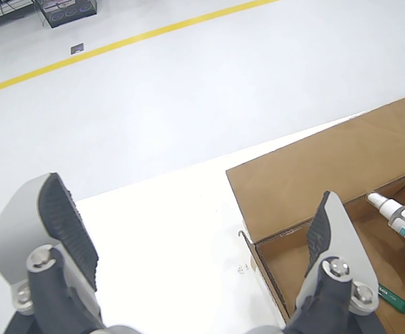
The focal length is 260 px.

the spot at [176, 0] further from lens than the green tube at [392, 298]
yep
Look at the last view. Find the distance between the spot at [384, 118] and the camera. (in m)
about 0.39m
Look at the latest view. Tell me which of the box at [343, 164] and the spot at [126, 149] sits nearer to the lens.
the box at [343, 164]
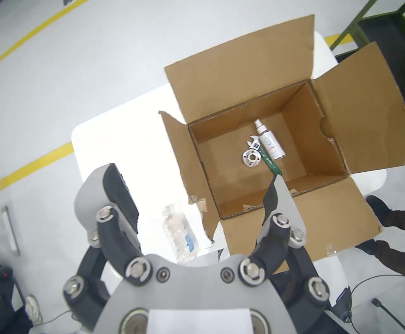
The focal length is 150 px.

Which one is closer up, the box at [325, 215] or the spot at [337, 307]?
the box at [325, 215]
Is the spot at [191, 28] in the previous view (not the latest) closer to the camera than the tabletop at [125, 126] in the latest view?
nope
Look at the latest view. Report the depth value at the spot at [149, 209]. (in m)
about 0.52m
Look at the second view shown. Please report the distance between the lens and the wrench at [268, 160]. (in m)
about 0.48m
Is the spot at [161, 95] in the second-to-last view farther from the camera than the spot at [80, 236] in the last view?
yep
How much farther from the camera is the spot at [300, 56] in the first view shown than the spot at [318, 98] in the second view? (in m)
1.43m
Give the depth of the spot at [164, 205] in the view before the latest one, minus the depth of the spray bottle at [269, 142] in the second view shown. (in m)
0.15m
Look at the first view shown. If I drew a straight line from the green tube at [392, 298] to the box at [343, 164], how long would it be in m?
about 0.28m
